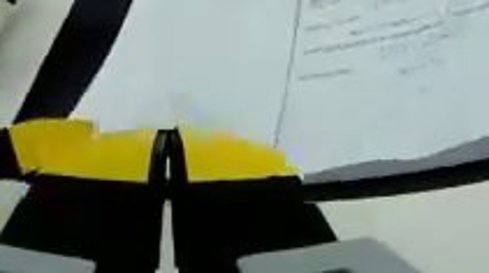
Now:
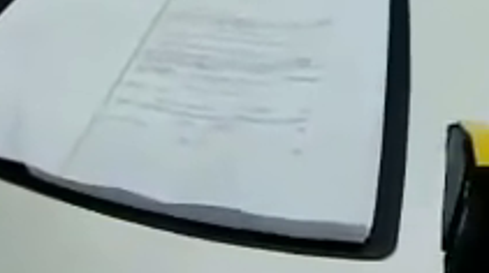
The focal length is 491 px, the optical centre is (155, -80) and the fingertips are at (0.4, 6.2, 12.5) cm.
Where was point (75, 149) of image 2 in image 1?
[278, 132]
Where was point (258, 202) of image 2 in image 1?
out of view
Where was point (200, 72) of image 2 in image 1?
out of view
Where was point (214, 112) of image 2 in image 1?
[425, 19]
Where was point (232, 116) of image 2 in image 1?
[450, 15]
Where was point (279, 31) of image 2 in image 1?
out of view
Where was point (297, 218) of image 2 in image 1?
out of view
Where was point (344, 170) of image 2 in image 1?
out of view
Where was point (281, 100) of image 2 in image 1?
out of view
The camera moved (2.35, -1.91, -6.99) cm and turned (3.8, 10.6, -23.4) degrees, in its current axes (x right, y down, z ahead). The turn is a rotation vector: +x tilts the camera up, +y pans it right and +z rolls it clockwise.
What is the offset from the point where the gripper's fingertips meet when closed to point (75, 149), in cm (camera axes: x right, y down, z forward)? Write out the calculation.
Match in image 1: (278, 132)
Lens distortion: too large to triangulate
Depth ≈ 28.8 cm
Right of the camera ≈ -5.2 cm
Down from the camera ≈ 14.8 cm
Offset = (right, down, depth) - fingertips = (-5.2, 14.8, 28.8) - (0.4, 6.2, 12.5) = (-5.6, 8.6, 16.3) cm
Between the fingers? no
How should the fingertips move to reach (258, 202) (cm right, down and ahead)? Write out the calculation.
Match in image 1: out of view, so can't triangulate
Depth ≈ 22.1 cm
Right of the camera ≈ 5.4 cm
Down from the camera ≈ 14.7 cm
Offset = (right, down, depth) - fingertips = (5.4, 14.7, 22.1) - (0.4, 6.2, 12.5) = (5.0, 8.5, 9.6) cm
Between the fingers? no
